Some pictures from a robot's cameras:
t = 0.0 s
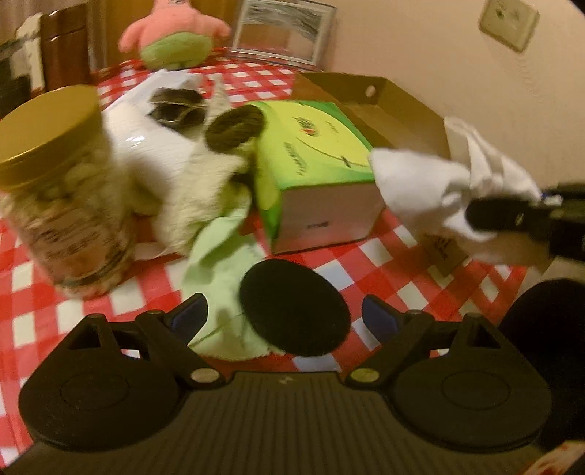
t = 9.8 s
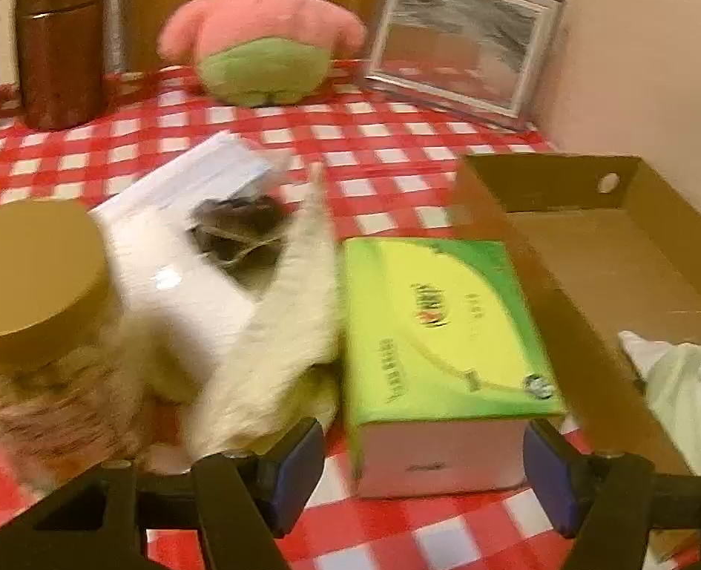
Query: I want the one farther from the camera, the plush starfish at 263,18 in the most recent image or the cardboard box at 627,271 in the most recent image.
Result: the plush starfish
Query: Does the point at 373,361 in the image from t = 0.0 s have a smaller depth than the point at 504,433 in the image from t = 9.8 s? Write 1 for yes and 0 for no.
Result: 1
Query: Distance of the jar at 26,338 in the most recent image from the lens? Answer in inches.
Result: roughly 7.3 in
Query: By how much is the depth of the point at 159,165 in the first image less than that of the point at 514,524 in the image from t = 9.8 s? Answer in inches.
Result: 2.6 in
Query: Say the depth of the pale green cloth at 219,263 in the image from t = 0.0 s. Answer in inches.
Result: roughly 8.0 in
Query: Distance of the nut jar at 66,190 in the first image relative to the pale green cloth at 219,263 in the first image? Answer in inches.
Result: roughly 4.9 in
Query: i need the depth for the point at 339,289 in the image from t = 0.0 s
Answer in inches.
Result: roughly 8.7 in
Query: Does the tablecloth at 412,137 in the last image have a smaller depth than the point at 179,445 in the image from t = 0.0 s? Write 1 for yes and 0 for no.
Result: 0
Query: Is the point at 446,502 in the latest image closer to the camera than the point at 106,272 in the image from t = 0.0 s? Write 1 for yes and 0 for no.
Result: 0
